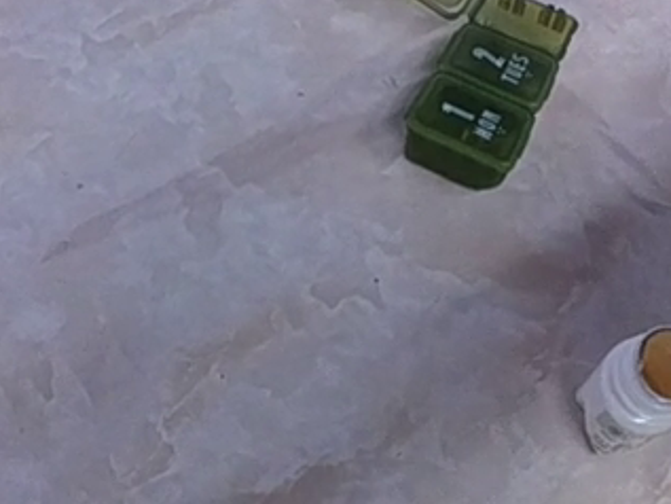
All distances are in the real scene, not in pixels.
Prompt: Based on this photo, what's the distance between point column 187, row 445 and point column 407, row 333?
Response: ~7.7 cm.

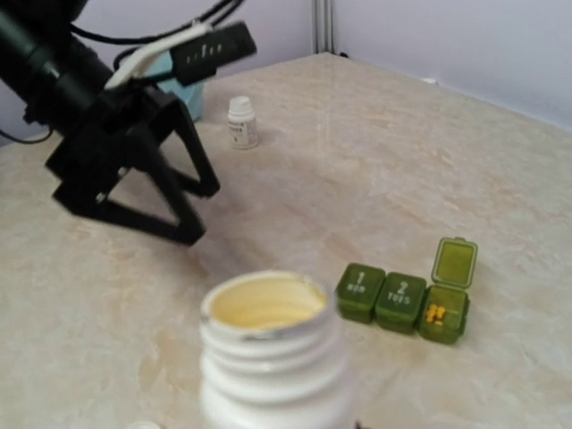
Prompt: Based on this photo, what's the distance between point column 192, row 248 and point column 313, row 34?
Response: ~70.9 cm.

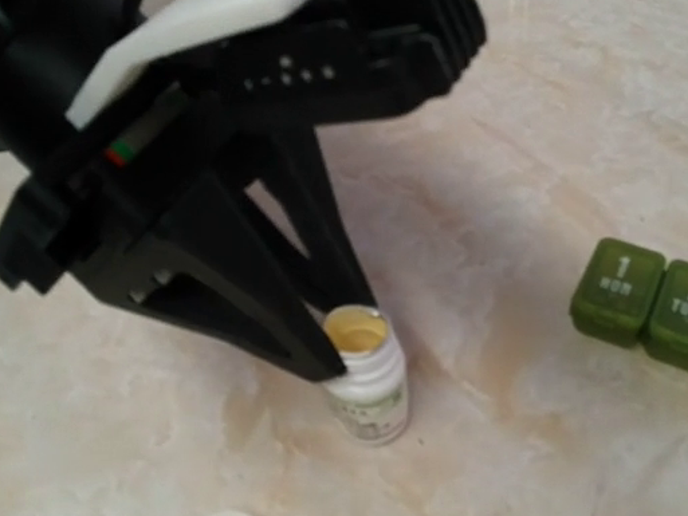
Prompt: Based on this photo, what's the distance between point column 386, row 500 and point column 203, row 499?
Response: ~6.4 cm.

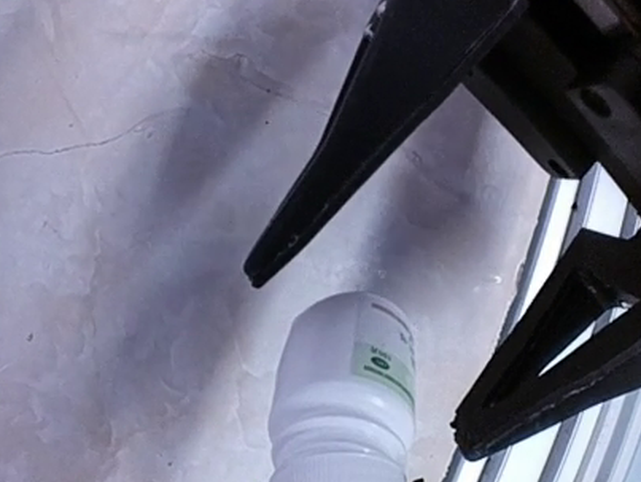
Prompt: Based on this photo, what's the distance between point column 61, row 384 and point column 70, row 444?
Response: ~2.2 cm.

